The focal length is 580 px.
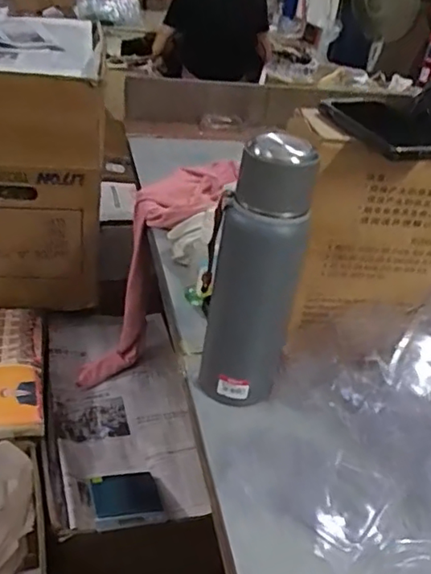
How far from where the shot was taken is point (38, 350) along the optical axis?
1116 mm

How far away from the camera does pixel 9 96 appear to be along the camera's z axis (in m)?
0.975

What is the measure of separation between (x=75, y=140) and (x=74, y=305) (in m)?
0.373

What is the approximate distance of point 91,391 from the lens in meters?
1.137

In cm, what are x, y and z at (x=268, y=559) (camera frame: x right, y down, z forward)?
(4.3, 22.5, 46.7)

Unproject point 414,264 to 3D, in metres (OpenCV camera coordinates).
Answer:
(0.222, -0.024, 0.658)

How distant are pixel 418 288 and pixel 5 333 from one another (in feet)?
2.637

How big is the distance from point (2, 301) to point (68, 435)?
36.5 centimetres

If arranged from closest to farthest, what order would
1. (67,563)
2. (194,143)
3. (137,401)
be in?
(67,563) → (137,401) → (194,143)

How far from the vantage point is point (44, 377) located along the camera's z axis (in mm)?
1088

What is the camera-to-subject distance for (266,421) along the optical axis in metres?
0.594

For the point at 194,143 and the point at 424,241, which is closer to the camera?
the point at 424,241

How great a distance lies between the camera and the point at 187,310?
0.802 m

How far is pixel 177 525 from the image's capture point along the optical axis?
860mm

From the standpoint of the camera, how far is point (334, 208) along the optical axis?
0.607 m

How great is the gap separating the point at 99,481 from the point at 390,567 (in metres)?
0.593

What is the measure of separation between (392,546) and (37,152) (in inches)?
34.15

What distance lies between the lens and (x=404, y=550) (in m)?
0.484

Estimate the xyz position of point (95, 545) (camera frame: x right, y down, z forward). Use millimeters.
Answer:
(-183, 393, 848)

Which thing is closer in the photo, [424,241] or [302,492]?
[302,492]

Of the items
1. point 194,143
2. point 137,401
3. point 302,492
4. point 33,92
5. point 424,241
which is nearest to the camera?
point 302,492

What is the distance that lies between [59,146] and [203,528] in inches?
27.67

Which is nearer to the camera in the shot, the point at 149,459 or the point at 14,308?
the point at 149,459
